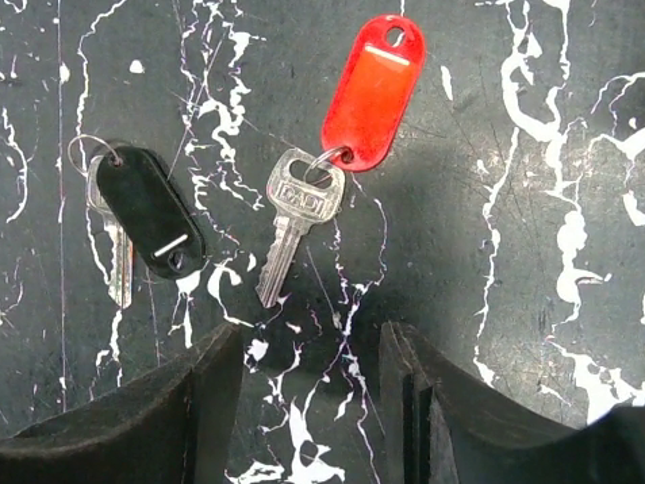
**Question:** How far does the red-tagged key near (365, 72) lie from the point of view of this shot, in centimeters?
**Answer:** 16.7

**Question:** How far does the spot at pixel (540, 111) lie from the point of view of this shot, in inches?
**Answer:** 6.3

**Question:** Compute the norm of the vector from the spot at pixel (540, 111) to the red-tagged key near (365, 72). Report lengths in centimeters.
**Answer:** 5.4

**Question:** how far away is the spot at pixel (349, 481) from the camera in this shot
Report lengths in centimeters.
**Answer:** 18.4

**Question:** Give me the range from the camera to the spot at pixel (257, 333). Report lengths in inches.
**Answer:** 7.3

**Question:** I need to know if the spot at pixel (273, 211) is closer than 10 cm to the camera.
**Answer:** no

